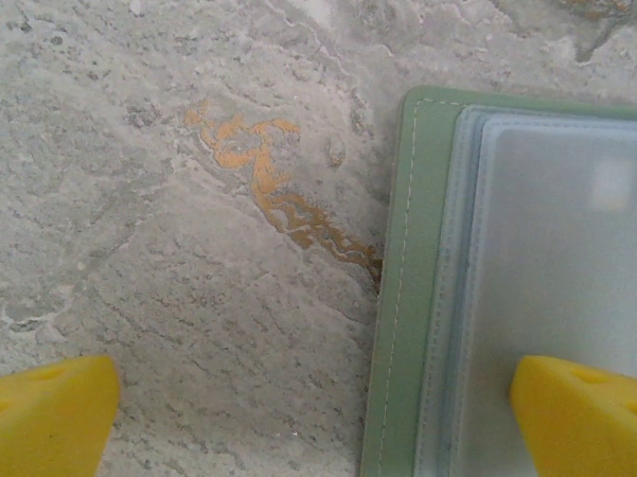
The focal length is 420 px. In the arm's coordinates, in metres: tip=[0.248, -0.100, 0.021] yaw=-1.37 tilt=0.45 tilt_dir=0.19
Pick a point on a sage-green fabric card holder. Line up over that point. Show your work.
Sage-green fabric card holder: at (406, 435)
Spot straight below the gripper: (315, 365)
Gap right in the picture ≈ 0.022 m
Gap up in the picture ≈ -0.015 m
Picture right, in the arm's axes = (cos(yaw), sin(yaw)) = (cos(-1.37), sin(-1.37)) = (0.199, -0.980)
Picture up, in the arm's axes = (-sin(yaw), cos(yaw)) = (0.980, 0.199)
Move = gap right × picture right + gap up × picture up = 0.022 × (0.199, -0.980) + (-0.015) × (0.980, 0.199) = (-0.010, -0.025) m
New position = tip + move = (0.248, -0.100) + (-0.010, -0.025) = (0.238, -0.125) m
Distance to move = √((-0.010)² + (-0.025)²) = 0.027 m
Already lined up (within 0.02 m)? 0.027 ≥ 0.02, so no
